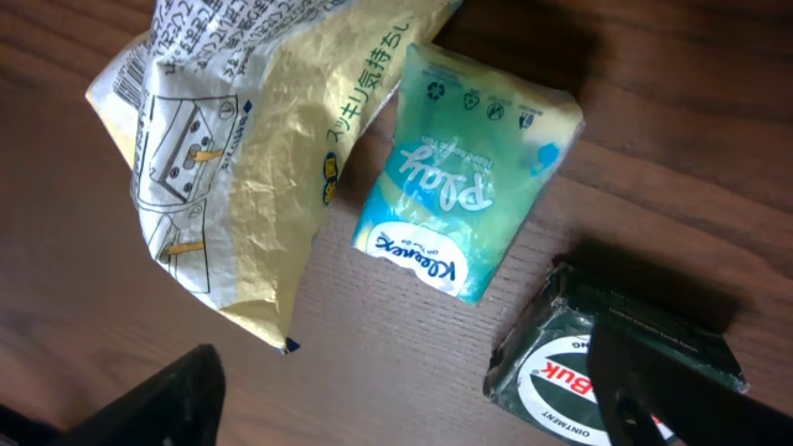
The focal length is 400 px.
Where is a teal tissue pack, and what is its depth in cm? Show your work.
Position in the image: (465, 186)
Opposite edges: (424, 281), (500, 72)
Size in the image = √((500 - 424)² + (281 - 72)²) = 222 px
Real size ≈ 7.0 cm
Depth = focal length × real size / size in the image = 400 × 7.0 / 222 = 12.6 cm
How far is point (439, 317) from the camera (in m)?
0.184
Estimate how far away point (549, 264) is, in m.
0.155
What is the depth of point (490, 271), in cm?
13.1
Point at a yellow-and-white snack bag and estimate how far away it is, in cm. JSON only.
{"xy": [249, 138], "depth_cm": 10.6}
